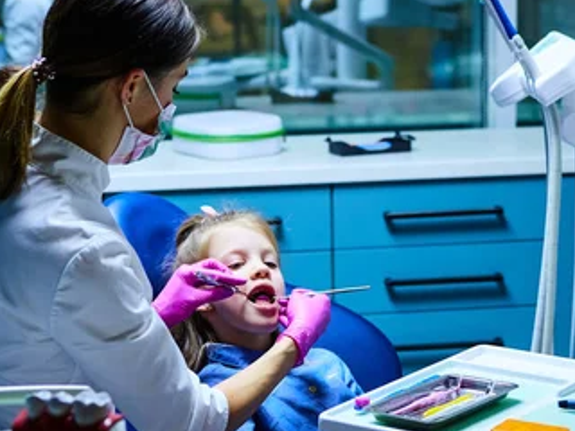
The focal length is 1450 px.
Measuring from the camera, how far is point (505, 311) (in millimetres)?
3487

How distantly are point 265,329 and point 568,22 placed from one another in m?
1.99

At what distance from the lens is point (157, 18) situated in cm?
195

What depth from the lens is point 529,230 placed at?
3.46 metres

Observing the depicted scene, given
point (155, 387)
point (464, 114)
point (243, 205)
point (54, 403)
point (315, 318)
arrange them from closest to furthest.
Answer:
point (54, 403)
point (155, 387)
point (315, 318)
point (243, 205)
point (464, 114)

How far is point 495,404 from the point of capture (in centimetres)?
195

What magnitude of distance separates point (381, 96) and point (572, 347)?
43.5 inches

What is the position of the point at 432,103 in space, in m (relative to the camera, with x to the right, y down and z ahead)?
(0.41, -0.32, 4.06)

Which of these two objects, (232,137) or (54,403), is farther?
(232,137)

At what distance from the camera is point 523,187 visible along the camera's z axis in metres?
3.44

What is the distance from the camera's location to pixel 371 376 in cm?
265

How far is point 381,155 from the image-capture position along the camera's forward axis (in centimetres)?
351

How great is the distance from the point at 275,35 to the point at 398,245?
0.83 meters

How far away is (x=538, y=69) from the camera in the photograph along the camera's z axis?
97.2 inches

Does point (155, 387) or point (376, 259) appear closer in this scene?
point (155, 387)

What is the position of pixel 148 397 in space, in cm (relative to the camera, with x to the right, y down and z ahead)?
(-18, 23, 187)

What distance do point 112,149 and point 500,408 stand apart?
640 millimetres

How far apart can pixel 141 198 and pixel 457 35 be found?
1614 mm

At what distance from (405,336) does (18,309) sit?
1.70m

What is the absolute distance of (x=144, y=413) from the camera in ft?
6.18

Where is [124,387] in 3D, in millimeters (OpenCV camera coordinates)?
(-207, 219, 1854)

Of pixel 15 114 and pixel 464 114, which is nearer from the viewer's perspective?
pixel 15 114

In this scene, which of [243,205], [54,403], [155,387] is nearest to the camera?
[54,403]
